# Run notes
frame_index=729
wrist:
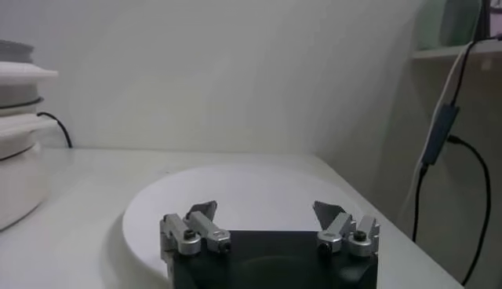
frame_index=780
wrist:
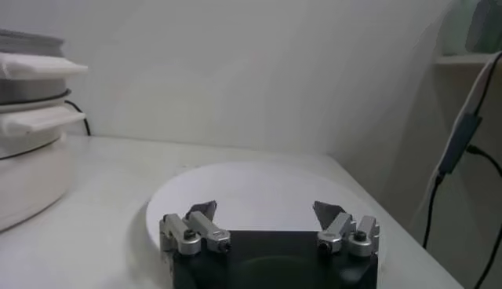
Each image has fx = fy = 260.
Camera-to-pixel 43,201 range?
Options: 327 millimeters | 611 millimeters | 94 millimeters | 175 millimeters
327 millimeters
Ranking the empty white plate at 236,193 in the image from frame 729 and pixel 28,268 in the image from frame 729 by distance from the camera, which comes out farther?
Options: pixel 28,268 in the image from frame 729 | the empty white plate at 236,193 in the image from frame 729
the empty white plate at 236,193 in the image from frame 729
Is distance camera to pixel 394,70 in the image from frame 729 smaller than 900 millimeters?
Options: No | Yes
Yes
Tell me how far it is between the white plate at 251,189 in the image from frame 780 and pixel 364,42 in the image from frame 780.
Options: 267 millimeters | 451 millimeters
451 millimeters
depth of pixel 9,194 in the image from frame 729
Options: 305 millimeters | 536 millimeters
305 millimeters
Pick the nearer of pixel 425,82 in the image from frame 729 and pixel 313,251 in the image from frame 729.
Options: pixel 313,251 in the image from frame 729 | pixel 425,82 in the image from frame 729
pixel 313,251 in the image from frame 729
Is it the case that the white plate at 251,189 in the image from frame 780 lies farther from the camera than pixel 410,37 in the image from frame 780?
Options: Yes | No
No
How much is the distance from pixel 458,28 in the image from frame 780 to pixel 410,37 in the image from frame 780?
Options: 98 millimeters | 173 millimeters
98 millimeters
